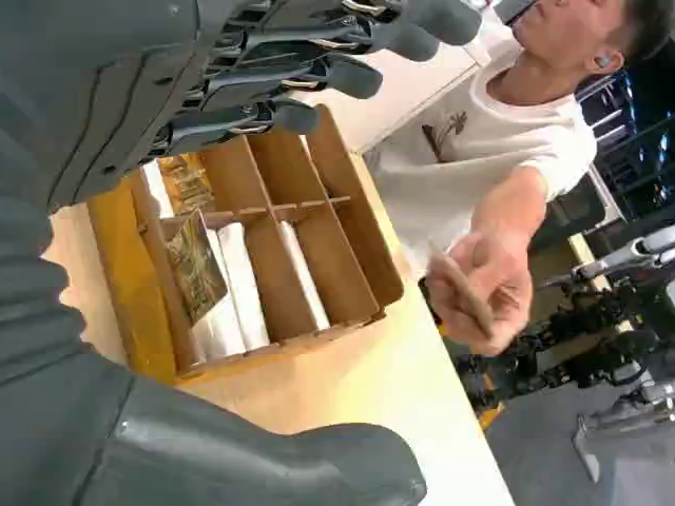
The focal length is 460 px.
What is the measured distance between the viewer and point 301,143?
15.32 inches

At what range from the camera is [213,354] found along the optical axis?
297 millimetres

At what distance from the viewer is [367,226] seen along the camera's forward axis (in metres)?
0.387

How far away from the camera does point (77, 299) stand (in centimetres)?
31.5

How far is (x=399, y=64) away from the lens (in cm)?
58.1

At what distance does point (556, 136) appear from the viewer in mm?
703

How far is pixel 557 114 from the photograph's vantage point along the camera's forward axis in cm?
70.5

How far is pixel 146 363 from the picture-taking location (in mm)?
311
